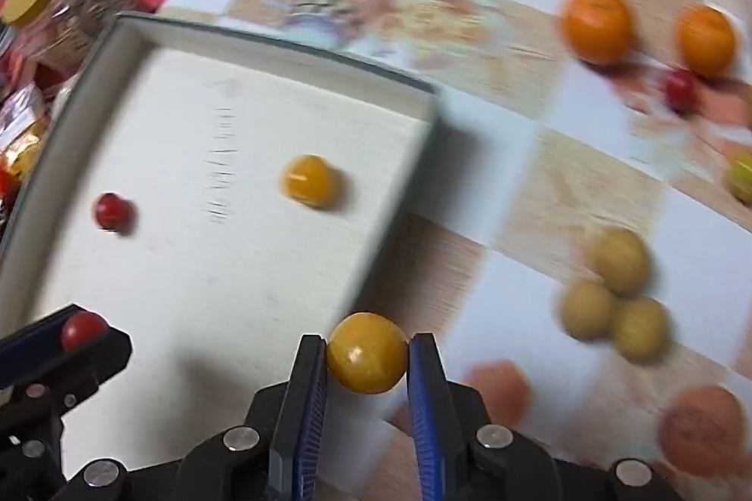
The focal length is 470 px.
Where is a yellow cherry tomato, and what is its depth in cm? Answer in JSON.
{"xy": [366, 351], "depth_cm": 11.1}
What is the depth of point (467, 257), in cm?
19.9
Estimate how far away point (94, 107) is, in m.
0.246
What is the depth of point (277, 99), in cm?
23.3
